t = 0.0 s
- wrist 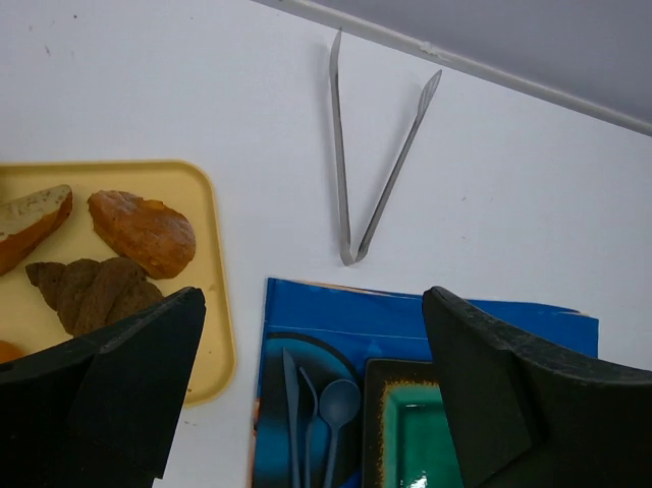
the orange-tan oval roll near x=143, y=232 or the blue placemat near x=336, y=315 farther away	blue placemat
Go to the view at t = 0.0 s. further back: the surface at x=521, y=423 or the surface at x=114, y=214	surface at x=114, y=214
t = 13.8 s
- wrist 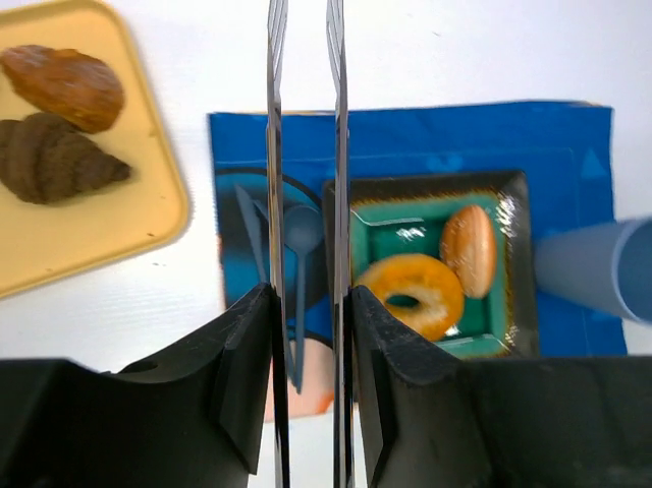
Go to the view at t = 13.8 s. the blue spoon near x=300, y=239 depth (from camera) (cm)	36.8
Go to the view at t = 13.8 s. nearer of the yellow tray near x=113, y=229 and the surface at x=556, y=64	yellow tray near x=113, y=229
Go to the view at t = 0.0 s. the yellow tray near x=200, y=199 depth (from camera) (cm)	37.9
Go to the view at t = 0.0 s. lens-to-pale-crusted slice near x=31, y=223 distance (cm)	29.1
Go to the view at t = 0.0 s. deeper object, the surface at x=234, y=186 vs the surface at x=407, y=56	surface at x=407, y=56
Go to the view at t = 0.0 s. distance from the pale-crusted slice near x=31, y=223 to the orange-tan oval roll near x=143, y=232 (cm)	7.7
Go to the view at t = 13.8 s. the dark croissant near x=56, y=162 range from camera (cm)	29.8
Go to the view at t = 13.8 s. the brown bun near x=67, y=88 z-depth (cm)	31.6
